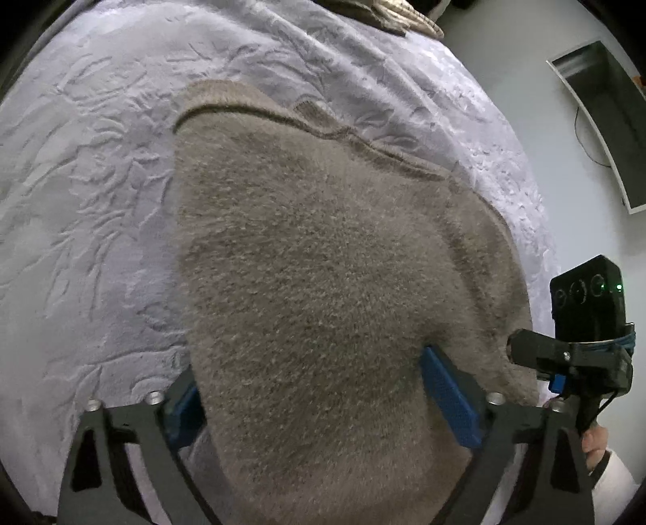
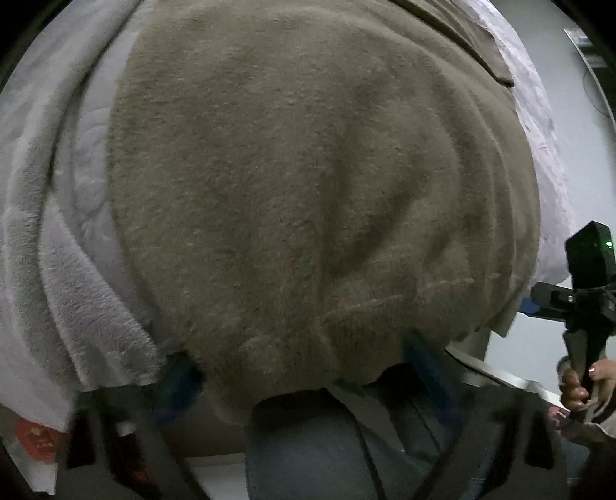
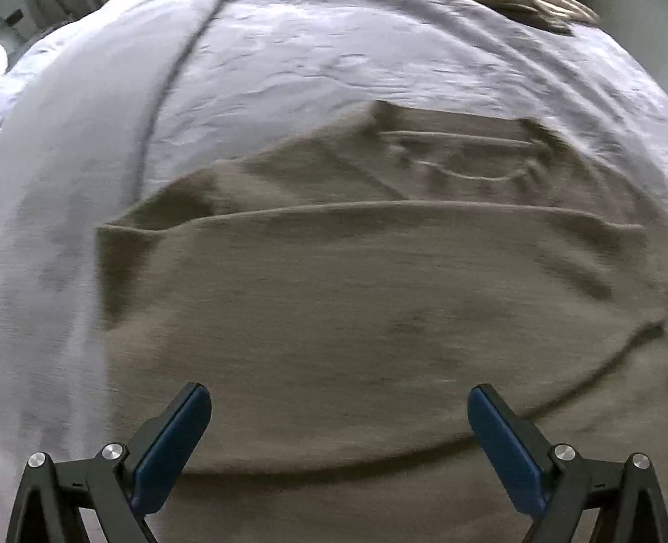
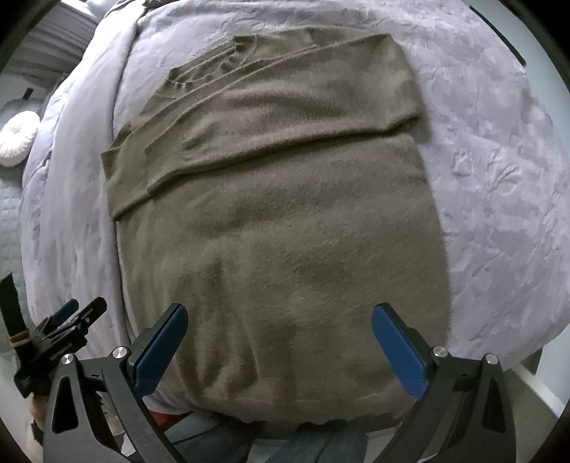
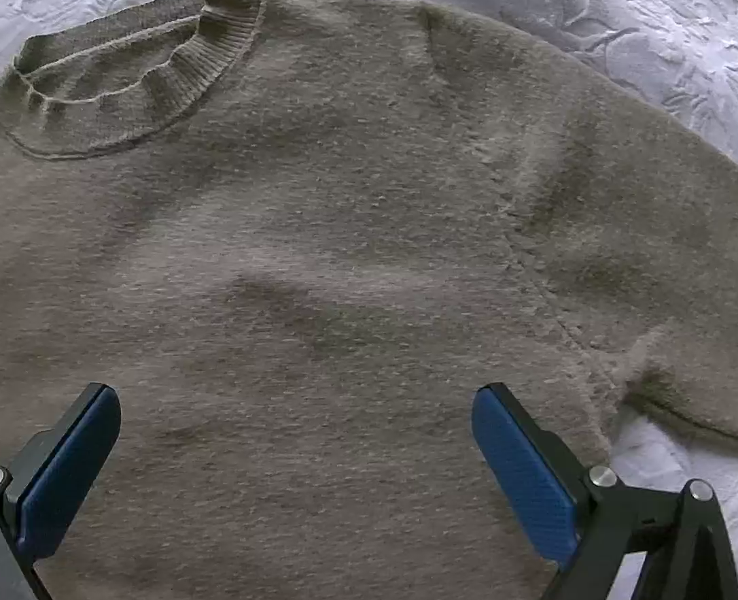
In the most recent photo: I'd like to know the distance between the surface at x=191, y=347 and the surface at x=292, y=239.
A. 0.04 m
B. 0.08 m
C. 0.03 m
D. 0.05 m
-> D.
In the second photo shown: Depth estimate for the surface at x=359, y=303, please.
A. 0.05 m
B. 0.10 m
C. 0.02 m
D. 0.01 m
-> B.
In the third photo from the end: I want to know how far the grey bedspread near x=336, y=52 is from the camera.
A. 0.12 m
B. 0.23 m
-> B.
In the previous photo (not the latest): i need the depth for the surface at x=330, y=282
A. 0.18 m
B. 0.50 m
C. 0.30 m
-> A.
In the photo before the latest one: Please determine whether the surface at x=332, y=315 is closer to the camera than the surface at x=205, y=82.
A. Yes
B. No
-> A.
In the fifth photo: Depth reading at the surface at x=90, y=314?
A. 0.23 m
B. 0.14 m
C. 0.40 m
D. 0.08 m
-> B.
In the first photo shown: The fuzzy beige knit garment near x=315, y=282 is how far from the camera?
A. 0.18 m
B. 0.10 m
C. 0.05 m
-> B.
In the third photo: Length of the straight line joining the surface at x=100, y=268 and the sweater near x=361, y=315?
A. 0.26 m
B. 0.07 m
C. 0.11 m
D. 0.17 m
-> D.
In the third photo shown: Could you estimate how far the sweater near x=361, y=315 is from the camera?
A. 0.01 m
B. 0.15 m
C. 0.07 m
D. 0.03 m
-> B.
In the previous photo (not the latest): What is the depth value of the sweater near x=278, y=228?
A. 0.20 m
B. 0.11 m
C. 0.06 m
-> A.
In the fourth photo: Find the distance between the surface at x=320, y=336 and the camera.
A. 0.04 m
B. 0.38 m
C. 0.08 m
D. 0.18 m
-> D.
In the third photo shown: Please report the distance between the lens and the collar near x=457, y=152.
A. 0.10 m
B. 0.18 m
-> B.
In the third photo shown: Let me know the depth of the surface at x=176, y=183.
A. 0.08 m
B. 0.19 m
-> B.
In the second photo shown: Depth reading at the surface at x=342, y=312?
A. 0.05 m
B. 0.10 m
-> B.
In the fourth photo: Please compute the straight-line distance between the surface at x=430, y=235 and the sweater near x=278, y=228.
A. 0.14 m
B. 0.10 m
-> A.
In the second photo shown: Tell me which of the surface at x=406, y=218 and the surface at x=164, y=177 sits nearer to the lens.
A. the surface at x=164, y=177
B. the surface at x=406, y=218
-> A.
